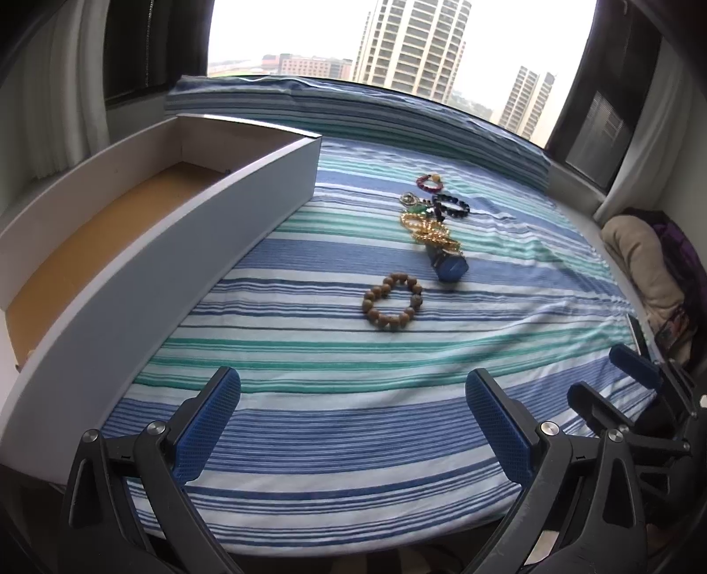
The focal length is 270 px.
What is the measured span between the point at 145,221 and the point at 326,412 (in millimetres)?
345

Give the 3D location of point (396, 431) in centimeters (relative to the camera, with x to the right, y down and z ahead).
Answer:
(3.7, 11.4, 20.1)

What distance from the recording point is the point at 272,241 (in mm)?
316

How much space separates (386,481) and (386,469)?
0.40 inches

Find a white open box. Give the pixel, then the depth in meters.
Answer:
[186,247], 0.193 meters

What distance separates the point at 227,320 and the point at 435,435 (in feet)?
0.694

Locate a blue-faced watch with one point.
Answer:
[451, 266]

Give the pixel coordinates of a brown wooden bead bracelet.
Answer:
(392, 301)

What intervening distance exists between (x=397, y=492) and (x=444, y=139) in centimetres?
77.1

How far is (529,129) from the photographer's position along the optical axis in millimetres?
746

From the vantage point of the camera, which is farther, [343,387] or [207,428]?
[343,387]

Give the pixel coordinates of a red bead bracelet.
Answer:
(427,182)

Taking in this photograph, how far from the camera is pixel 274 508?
143 mm

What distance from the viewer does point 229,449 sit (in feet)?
0.539

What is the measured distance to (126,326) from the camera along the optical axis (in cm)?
15.4

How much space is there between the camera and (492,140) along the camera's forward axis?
2.082 feet

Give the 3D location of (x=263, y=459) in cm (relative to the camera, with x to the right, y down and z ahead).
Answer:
(-6.4, 12.3, 16.7)

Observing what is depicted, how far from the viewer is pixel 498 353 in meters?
0.271

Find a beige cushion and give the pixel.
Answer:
(641,261)

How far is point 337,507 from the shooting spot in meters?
0.153

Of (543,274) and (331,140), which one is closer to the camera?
(543,274)

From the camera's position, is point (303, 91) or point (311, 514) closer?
point (311, 514)

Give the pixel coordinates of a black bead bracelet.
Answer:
(452, 206)
